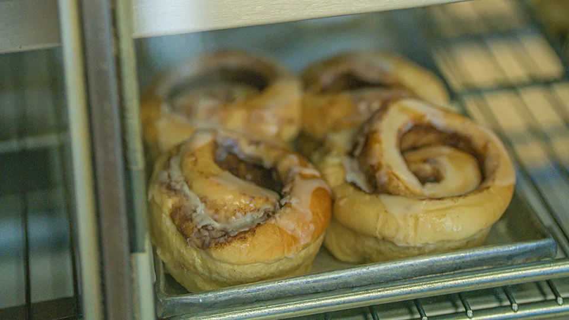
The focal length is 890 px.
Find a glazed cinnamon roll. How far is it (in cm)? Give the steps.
Position in the image: (414, 184)
Edge pixels: (335, 200), (511, 164)
Size in pixels = sqrt((511 - 335)**2 + (200 - 164)**2) = 180 px
Actual size ~ 9.5 cm
Depth = focal length * actual size / size in pixels = 890 * 9.5 / 180 = 47.0 cm
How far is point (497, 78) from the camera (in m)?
0.627
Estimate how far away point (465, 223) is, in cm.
45.2
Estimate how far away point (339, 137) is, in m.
0.513
